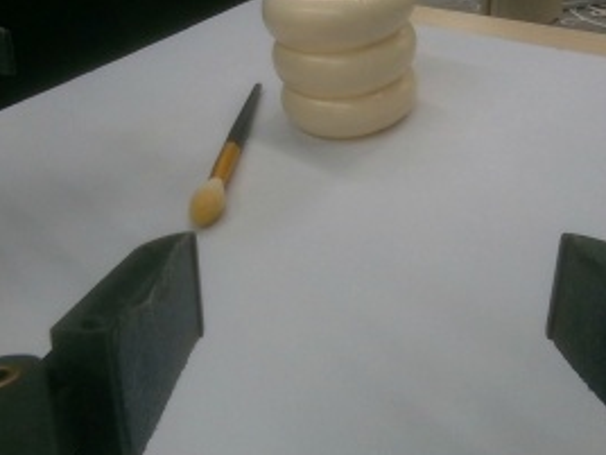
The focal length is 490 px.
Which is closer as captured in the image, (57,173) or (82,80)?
(57,173)

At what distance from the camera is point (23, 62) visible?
1.630ft

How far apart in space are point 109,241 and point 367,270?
0.533 ft

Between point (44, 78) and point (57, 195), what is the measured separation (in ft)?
0.737

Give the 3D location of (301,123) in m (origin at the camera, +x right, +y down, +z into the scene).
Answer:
(0.000, -0.075, 0.355)

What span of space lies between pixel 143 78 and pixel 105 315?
18.28 inches

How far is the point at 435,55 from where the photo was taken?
433mm

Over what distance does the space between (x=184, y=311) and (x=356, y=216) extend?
205 mm

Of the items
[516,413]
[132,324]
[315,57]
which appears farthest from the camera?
[315,57]

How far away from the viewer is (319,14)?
293 mm

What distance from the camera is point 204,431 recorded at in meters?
0.204

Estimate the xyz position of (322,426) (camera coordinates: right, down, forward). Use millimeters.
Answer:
(8, 80, 196)

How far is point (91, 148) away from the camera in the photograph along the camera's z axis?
1.307 ft

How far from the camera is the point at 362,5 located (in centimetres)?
28.8

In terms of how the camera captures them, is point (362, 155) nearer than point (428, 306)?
No

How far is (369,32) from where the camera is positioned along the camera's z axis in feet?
0.981

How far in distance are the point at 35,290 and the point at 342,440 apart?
19.9 cm

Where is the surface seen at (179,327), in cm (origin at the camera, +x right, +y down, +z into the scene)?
(-2.2, 1.8, 8.9)

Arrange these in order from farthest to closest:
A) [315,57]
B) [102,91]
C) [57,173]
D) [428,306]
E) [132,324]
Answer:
[102,91] > [57,173] > [315,57] > [428,306] > [132,324]

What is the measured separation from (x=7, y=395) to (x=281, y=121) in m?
0.341

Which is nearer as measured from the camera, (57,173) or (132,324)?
(132,324)

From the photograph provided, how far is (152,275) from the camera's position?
0.266ft

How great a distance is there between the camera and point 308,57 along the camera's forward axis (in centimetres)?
31.7
